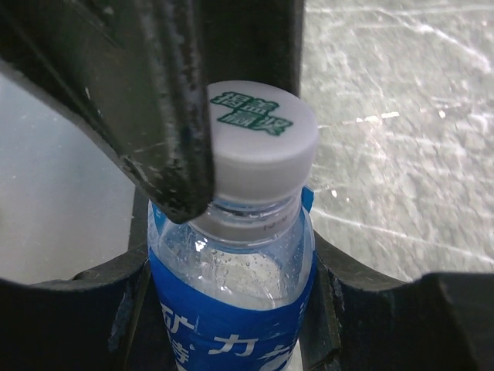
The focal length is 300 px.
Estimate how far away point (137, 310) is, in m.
0.075
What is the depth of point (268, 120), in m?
0.064
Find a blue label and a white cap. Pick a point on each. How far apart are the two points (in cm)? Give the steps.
Blue label: pixel (213, 334), depth ≈ 8.0 cm
White cap: pixel (263, 127), depth ≈ 6.2 cm
Gap across the image ≈ 5.3 cm
Depth gap = 8.0 - 6.2 = 1.8 cm
Total distance = sqrt(gap across the image^2 + depth gap^2) = sqrt(5.3^2 + 1.8^2) = 5.6 cm
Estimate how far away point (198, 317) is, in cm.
7.8
